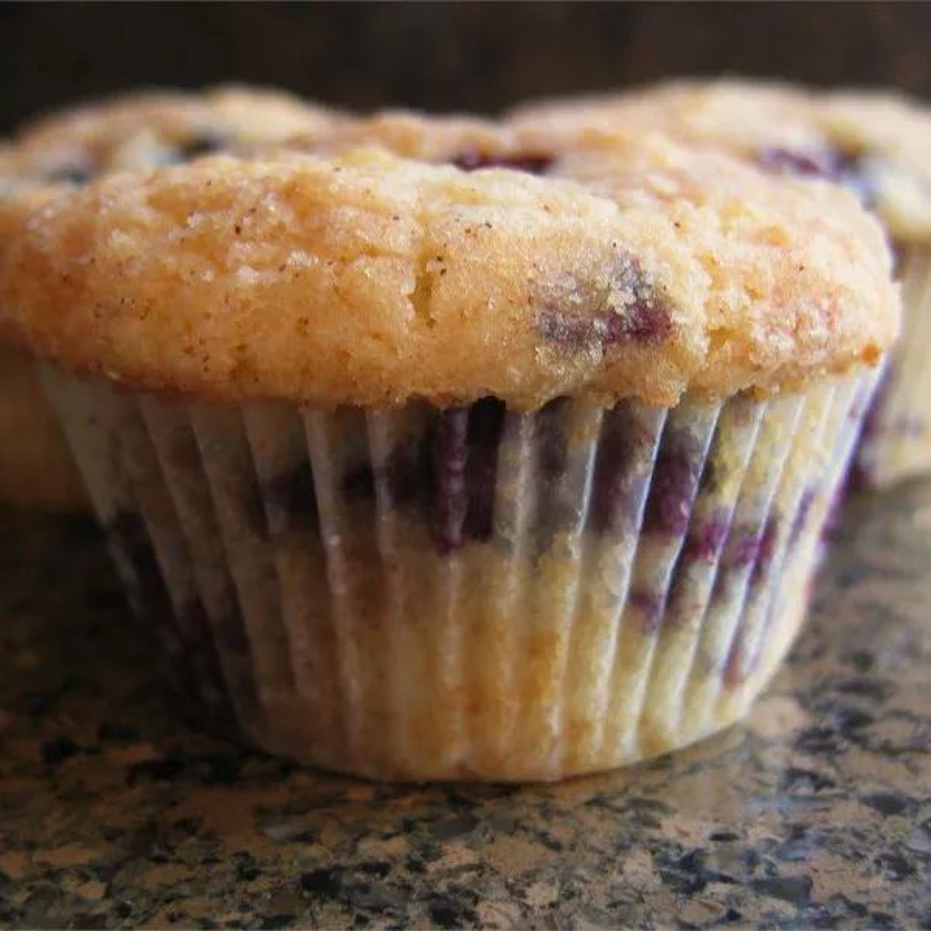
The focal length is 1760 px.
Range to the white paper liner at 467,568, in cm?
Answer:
15.3 centimeters, roughly.
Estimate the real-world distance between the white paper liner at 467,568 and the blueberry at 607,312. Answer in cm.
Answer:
Straight line: 2.7 centimeters.
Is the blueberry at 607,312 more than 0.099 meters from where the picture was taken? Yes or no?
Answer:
Yes.
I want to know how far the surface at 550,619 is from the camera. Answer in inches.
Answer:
I'd estimate 6.1 inches.
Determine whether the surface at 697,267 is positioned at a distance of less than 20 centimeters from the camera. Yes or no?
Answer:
Yes.
